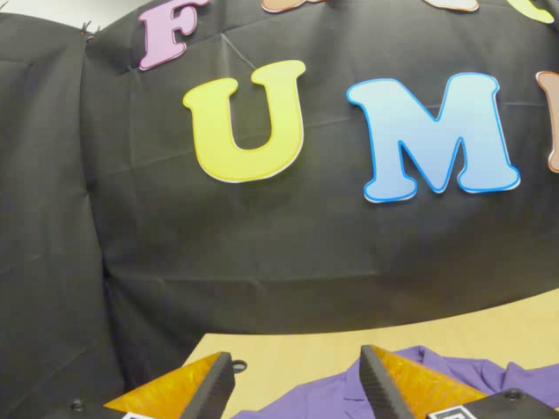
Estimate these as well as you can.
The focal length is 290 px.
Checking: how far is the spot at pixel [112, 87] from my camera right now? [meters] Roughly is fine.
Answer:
About 0.82 m.
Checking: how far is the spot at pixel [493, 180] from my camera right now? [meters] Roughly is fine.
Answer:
About 0.53 m.
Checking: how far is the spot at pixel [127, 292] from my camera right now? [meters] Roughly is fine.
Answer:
About 0.87 m.
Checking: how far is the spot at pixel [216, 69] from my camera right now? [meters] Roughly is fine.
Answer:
About 0.73 m.
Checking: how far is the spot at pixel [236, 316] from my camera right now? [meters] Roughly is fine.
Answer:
About 0.76 m.
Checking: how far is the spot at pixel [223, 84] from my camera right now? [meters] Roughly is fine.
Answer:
About 0.71 m.
